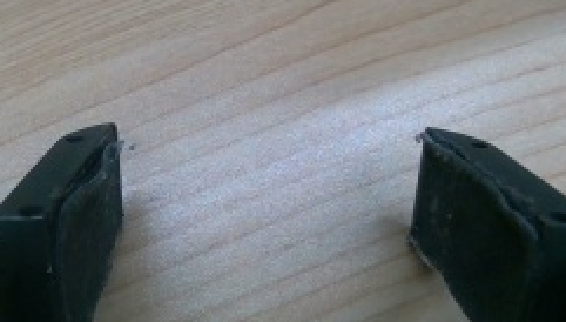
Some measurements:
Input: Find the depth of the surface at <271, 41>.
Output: 13.3 cm.
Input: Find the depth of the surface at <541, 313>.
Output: 7.2 cm.
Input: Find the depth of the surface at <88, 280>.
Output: 7.5 cm.
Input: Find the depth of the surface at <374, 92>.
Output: 12.9 cm.
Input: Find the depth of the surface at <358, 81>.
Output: 13.0 cm.
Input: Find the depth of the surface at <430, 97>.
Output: 13.0 cm.
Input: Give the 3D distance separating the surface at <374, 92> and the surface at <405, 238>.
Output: 3.7 cm.
